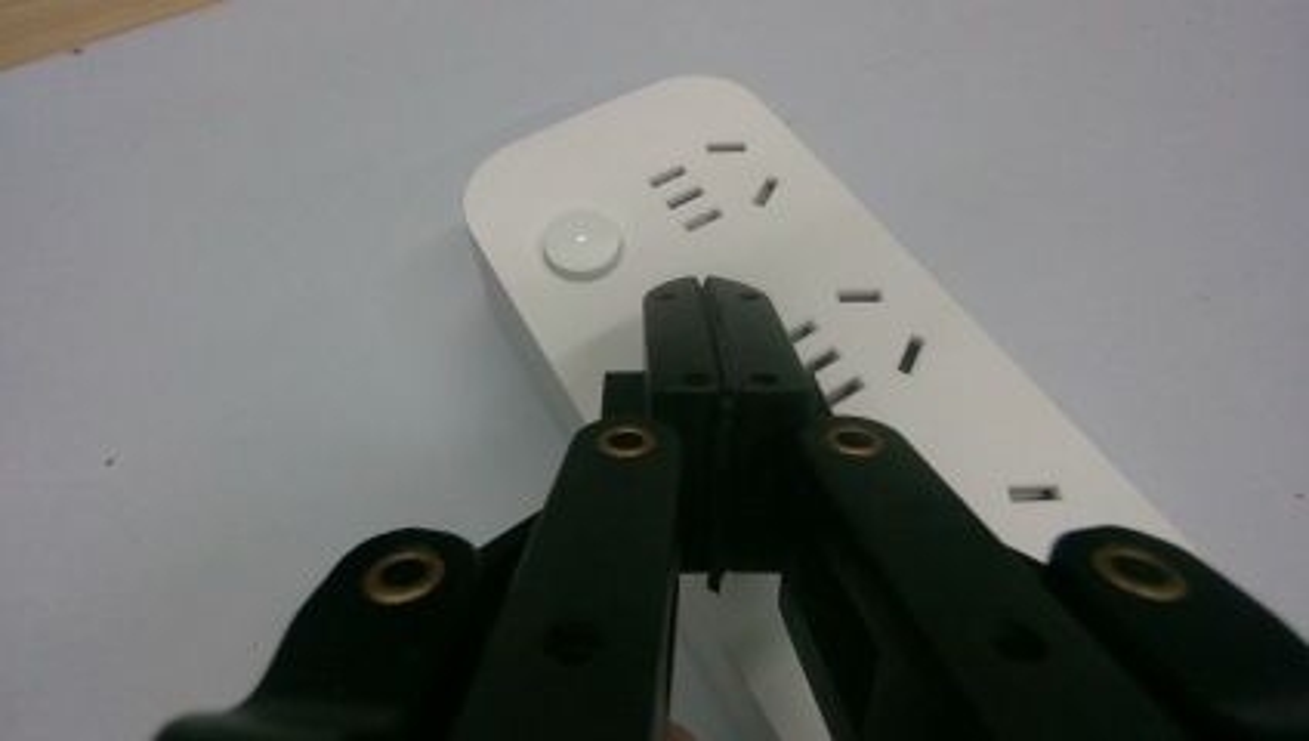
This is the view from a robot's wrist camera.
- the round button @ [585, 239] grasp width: 1.4 cm
